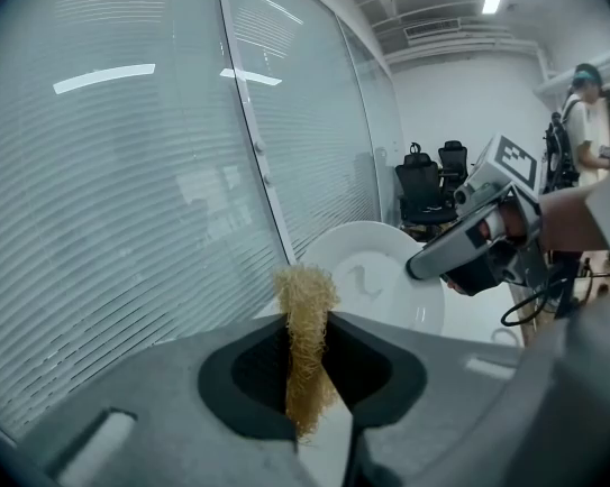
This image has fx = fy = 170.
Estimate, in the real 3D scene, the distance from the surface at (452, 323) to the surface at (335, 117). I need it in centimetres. 96.4 centimeters.
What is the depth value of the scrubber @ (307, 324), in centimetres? 9.1 centimeters.
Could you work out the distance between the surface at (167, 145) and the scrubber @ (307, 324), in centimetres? 43.4 centimeters.
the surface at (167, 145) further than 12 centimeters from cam Yes.
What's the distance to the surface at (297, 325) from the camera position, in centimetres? 9.1 centimeters.
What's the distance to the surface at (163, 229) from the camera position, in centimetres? 30.1 centimeters.
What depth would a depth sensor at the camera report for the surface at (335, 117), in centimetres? 73.8 centimeters.
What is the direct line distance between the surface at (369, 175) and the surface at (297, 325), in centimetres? 125.9 centimeters.
